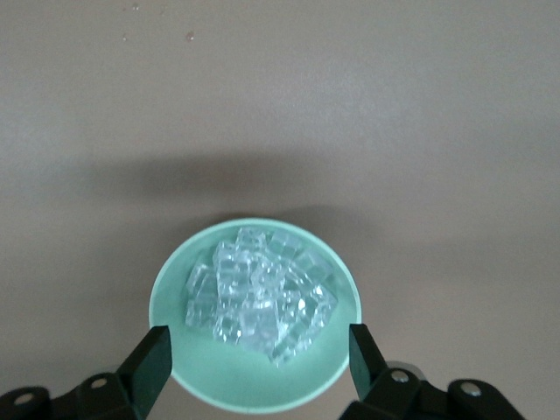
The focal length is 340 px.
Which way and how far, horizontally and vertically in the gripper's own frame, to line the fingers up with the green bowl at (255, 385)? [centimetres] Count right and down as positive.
-0.8, 7.6
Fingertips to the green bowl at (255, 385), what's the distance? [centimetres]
10.6
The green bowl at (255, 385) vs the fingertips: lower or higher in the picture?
lower
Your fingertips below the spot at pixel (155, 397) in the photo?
no
